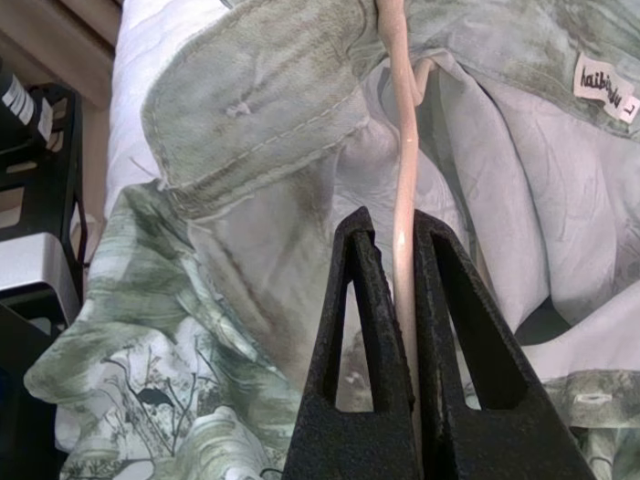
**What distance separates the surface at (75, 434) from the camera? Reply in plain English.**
Along the camera's viewing axis, the surface at (75, 434) is 41.4 cm out.

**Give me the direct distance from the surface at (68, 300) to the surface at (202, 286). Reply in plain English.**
The segment joining the surface at (68, 300) and the surface at (202, 286) has a length of 17.9 cm.

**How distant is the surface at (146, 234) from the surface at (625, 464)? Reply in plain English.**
Going straight from the surface at (625, 464) to the surface at (146, 234) covers 33.4 cm.

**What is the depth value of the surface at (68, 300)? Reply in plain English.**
The surface at (68, 300) has a depth from the camera of 52.2 cm.

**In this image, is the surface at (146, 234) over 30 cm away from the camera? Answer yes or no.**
yes

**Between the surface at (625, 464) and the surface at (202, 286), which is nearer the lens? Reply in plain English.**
For the surface at (202, 286) versus the surface at (625, 464), closer to the camera is the surface at (625, 464).

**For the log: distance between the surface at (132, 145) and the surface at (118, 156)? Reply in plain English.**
Taking depth into account, the surface at (132, 145) and the surface at (118, 156) are 2.8 cm apart.

